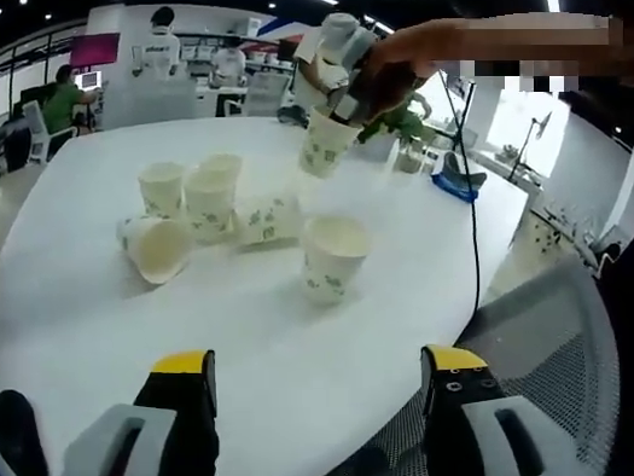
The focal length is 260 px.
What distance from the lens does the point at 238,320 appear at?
24.4cm

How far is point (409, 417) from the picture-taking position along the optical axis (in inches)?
7.24

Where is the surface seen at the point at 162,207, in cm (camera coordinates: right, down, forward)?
(-21.3, -4.1, 30.3)

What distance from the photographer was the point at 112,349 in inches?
6.62

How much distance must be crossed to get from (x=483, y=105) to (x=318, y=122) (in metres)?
5.688

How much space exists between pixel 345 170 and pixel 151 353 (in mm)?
623

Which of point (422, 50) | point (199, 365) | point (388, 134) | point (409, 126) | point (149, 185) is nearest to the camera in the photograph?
point (199, 365)

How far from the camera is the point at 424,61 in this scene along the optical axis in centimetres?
23.1

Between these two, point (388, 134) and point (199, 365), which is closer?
point (199, 365)

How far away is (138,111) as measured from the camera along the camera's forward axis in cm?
78.1

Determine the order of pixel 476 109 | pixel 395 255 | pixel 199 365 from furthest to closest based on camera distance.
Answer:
pixel 476 109 > pixel 395 255 > pixel 199 365

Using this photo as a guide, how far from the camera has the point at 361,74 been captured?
266mm

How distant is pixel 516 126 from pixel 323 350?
555.5 centimetres

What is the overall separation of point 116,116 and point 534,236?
462.6 cm

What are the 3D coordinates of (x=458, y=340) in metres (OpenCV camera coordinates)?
(0.188, 0.137, 0.283)

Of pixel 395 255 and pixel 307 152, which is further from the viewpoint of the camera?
pixel 395 255

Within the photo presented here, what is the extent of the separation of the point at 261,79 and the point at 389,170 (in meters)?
2.048

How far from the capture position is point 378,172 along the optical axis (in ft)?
2.439

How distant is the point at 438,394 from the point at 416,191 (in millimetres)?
684

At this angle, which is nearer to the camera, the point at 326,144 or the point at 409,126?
the point at 326,144

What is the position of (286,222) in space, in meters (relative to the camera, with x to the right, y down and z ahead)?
(-0.039, -0.020, 0.331)

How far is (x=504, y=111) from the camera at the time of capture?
362.6cm

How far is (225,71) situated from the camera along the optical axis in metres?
3.168
